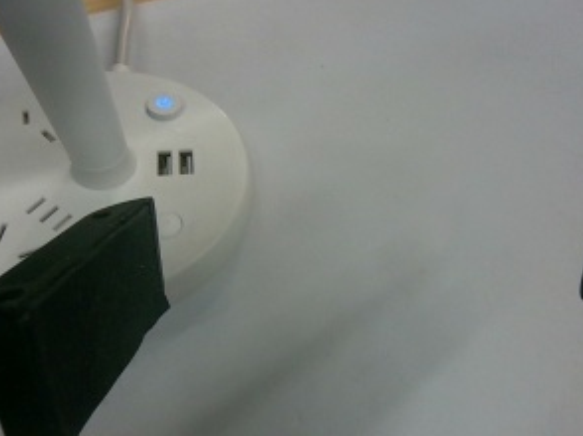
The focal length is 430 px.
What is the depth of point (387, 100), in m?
0.27
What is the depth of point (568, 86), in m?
0.32
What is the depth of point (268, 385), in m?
0.17
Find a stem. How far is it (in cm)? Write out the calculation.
Pixel: (60, 70)
Opposite edges: (26, 77), (94, 40)
Size in pixels = √((94 − 26)² + (77 − 40)²) = 77 px
Actual size ≈ 2.2 cm
Depth = focal length × actual size / size in pixels = 430 × 2.2 / 77 = 12.3 cm
